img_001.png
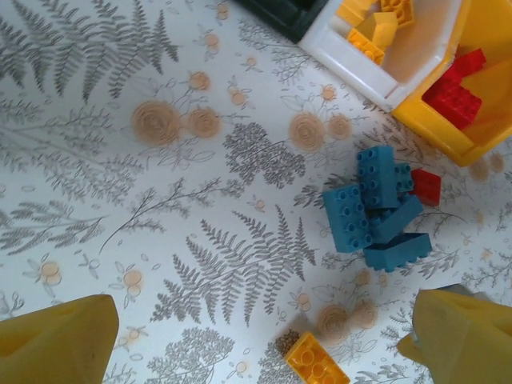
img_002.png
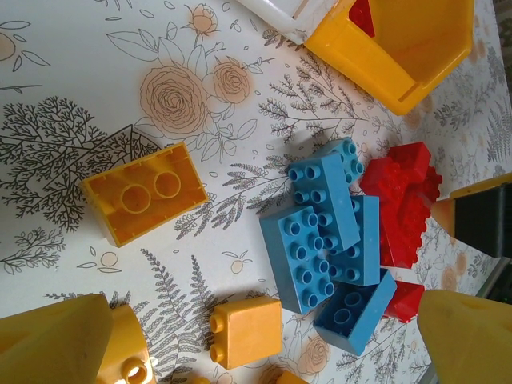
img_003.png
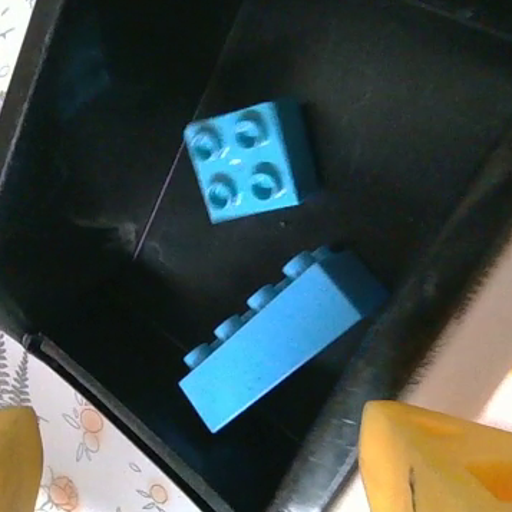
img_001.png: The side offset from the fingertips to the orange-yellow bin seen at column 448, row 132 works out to 205 millimetres right.
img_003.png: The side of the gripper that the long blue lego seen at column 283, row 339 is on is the right.
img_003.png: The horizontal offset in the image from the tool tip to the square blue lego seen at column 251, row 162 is 17 millimetres right.
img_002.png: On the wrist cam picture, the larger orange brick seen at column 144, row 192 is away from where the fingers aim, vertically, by 10 millimetres up.
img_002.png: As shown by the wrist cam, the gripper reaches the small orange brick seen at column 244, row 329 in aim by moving down.
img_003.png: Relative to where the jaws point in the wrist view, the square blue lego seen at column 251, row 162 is 14 millimetres up.
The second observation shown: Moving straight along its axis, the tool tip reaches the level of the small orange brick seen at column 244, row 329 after 54 millimetres.
